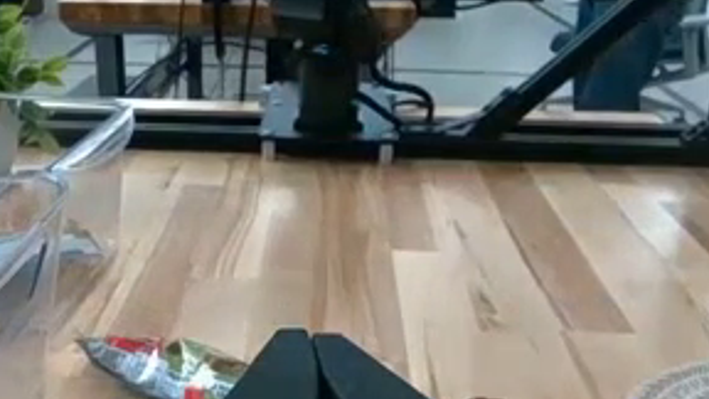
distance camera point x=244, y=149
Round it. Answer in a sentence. It's roughly 0.76 meters from the lens.
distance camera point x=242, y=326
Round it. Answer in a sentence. It's roughly 0.46 meters from the lens.
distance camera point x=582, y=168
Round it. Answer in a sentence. It's roughly 0.76 meters from the lens.
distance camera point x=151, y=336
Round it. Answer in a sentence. It's roughly 0.44 meters from the lens.
